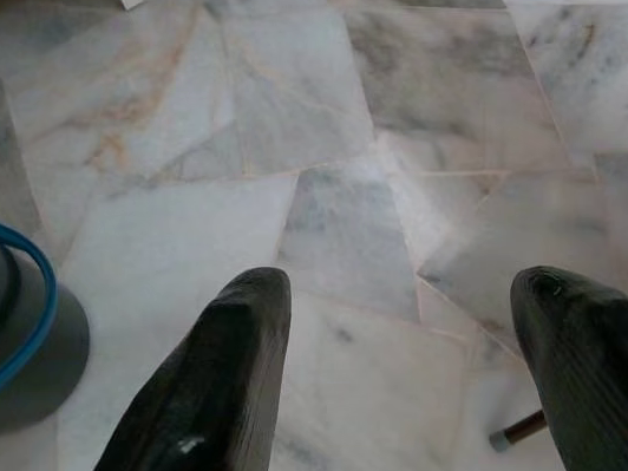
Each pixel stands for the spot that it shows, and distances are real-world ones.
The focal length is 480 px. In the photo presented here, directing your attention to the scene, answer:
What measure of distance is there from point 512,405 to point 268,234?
45.6 cm

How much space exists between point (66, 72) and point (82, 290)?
0.403m

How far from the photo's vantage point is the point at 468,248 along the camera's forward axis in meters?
0.767

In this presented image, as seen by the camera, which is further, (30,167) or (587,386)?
(30,167)

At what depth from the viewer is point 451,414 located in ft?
2.270

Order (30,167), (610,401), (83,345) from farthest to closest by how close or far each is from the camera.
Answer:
(30,167), (83,345), (610,401)

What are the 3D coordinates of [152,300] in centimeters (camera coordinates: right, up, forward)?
(-24.1, -9.7, 71.2)

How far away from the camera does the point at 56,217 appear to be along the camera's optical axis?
759 mm

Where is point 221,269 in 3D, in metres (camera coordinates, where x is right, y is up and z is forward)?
(-0.142, -0.053, 0.729)

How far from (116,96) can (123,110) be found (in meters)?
0.032

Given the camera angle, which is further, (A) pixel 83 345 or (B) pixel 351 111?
(B) pixel 351 111

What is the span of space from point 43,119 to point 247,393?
917mm

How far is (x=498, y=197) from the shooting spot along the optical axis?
80.3cm

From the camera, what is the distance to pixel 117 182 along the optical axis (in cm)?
77.8

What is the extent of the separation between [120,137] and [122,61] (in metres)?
0.149

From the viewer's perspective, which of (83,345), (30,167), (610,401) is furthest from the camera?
(30,167)

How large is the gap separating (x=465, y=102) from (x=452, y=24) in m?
0.158

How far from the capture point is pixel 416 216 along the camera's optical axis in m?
0.775

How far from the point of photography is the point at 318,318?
71.6cm

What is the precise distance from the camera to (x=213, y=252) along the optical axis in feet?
2.422

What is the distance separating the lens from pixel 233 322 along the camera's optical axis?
0.069 meters

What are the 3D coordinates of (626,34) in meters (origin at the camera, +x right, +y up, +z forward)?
(0.595, 0.383, 0.893)
